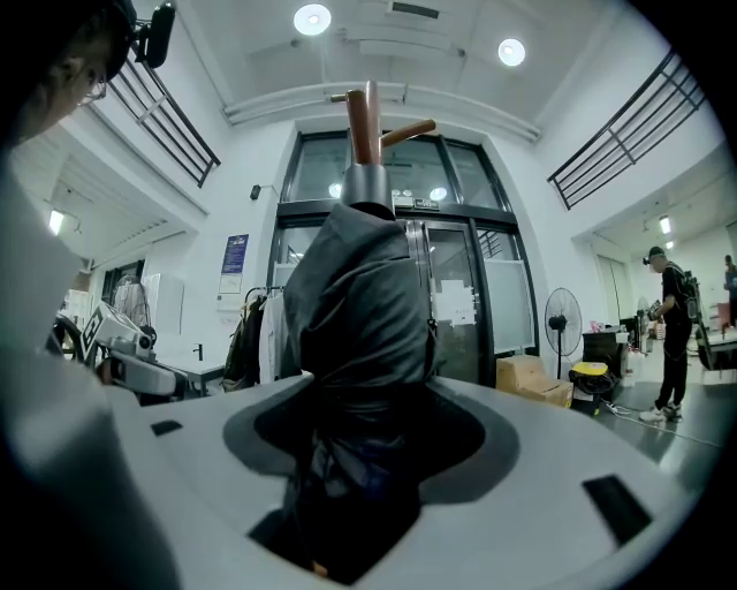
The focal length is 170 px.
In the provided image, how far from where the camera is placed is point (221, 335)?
1.406 metres

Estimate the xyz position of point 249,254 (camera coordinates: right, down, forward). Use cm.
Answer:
(-122.5, -39.6, 156.0)

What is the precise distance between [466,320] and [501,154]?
2836 millimetres

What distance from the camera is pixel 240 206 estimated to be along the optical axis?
5.452 ft

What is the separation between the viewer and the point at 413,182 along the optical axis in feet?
7.484

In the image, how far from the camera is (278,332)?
1244mm

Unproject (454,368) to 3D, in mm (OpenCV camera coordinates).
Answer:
(956, 845, 1741)

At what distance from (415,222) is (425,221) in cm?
13.5

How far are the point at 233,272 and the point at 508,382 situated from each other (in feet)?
9.803

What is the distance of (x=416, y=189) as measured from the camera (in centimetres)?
225.6

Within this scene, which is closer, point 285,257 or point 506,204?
point 285,257

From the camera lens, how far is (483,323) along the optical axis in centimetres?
182.1

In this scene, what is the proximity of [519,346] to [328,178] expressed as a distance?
11.483 ft

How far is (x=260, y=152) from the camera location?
1.841m

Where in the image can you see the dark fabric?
[357, 301]

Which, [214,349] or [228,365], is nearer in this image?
[228,365]

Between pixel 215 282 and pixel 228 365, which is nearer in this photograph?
pixel 228 365

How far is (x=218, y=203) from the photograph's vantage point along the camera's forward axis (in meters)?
1.676
